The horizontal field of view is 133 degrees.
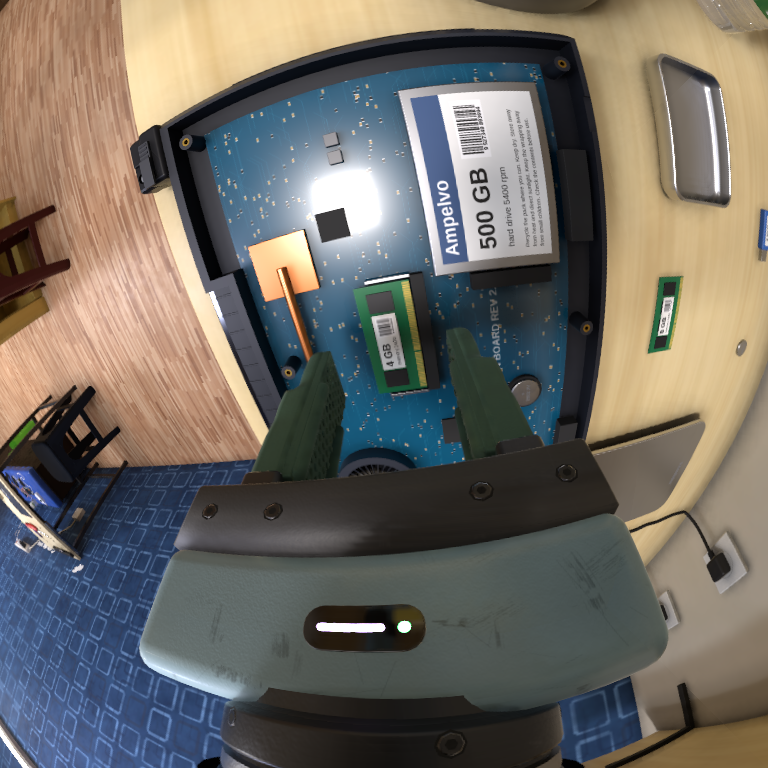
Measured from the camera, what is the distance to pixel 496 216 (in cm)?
14.3

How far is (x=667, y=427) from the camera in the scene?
0.867 feet

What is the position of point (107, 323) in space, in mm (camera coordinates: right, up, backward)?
(-1272, 278, -1125)

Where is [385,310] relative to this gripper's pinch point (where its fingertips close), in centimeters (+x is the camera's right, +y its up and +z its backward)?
(-0.3, 3.1, -2.2)

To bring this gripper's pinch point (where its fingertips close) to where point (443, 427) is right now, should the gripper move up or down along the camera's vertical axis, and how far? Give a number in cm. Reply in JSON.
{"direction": "down", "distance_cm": 3.8}

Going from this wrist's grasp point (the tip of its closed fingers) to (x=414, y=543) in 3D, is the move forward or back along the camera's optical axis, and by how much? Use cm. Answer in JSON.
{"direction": "back", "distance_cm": 10.1}

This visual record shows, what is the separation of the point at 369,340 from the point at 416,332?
0.027 meters

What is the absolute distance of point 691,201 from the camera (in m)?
0.130

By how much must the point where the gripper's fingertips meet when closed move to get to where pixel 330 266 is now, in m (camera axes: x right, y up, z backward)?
(-0.033, 0.055, -0.016)

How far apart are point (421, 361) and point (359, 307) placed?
48 millimetres

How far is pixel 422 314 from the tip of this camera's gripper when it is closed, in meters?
0.040

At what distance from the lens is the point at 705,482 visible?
1.096ft

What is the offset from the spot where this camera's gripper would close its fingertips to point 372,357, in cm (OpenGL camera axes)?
(-1.1, 0.7, -3.8)

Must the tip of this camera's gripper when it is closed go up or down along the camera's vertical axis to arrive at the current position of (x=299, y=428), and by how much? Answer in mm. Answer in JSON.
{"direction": "down", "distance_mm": 23}

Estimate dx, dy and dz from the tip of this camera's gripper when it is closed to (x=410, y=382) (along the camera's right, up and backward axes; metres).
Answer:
(0.012, -0.008, -0.046)

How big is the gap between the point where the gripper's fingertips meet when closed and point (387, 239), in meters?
0.067

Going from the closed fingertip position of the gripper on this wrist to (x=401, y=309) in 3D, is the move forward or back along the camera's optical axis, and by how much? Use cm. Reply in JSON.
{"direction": "forward", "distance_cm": 2.2}

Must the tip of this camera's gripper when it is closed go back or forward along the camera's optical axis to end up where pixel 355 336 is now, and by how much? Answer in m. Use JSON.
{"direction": "forward", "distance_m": 0.038}

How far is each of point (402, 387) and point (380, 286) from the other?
0.210 ft

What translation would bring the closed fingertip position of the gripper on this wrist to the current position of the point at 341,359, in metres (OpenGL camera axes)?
(-0.030, 0.006, -0.046)
